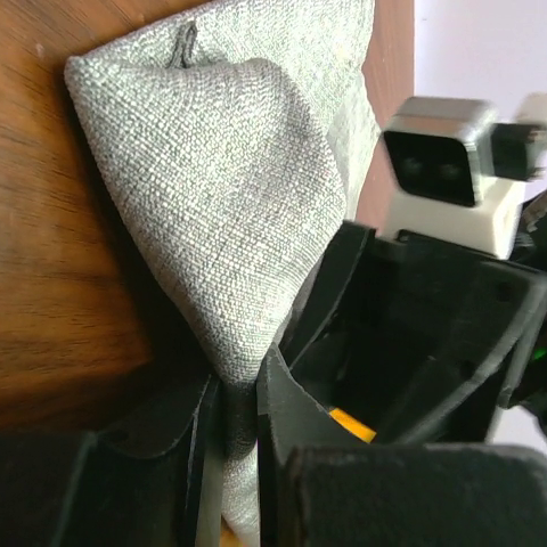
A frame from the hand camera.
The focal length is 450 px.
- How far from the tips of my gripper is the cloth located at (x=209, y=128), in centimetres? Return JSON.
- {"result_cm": 8.1}
